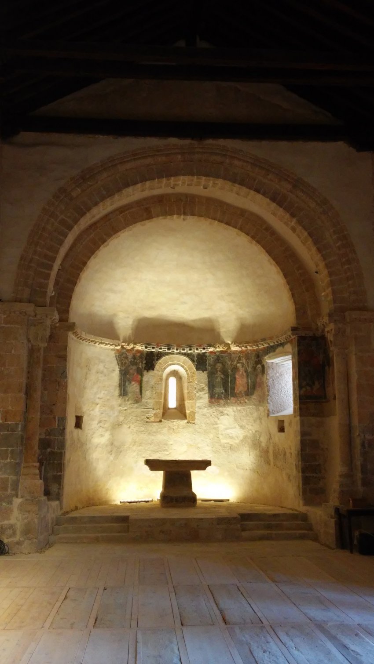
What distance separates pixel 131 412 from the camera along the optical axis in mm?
11062

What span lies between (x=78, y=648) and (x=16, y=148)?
708 cm

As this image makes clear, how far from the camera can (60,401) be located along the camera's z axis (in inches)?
337

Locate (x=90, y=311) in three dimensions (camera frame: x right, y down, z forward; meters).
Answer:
(-1.94, -0.42, 10.54)

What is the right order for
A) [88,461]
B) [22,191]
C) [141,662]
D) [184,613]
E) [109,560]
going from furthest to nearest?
[88,461]
[22,191]
[109,560]
[184,613]
[141,662]

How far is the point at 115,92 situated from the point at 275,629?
26.0ft

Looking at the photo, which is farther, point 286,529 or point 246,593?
point 286,529

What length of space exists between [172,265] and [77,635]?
25.7 ft

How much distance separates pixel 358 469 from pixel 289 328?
281 centimetres

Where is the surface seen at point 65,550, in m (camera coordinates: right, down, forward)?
(-1.66, 3.01, 7.18)

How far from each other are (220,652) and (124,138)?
7.34m

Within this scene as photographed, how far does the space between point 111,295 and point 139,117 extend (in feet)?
12.1

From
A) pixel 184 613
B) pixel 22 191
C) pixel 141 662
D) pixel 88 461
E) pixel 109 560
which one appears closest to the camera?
pixel 141 662

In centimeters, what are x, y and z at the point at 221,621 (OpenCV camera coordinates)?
(30, 252, 456)

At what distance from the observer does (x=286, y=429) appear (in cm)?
988

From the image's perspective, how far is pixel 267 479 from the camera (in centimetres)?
1036

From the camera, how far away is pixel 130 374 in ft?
36.6

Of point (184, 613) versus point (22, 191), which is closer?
point (184, 613)

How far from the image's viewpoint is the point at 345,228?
334 inches

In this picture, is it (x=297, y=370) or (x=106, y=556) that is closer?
(x=106, y=556)

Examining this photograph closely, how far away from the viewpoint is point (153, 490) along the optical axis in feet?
35.8

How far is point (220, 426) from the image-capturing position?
11281 millimetres

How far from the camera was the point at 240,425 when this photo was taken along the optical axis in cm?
1116
